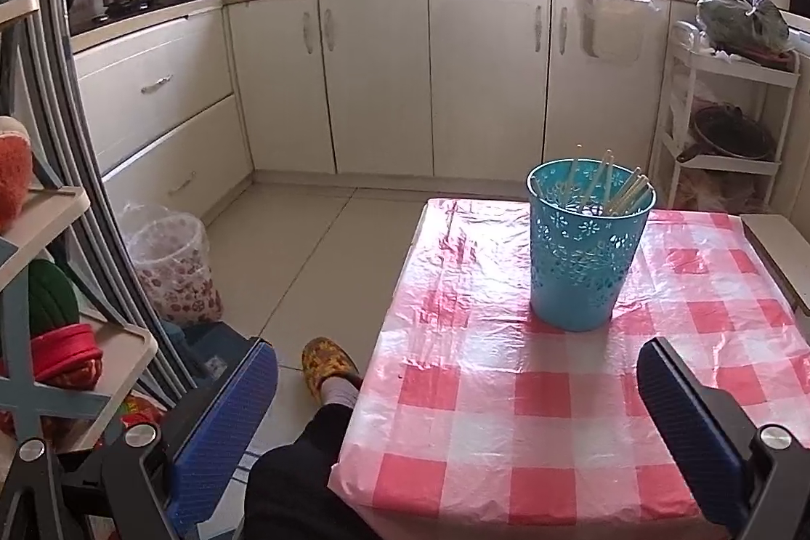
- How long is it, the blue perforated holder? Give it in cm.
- 19.3 cm
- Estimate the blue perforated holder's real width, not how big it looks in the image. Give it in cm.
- 11.3 cm
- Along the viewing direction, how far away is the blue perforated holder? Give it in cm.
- 40.9 cm
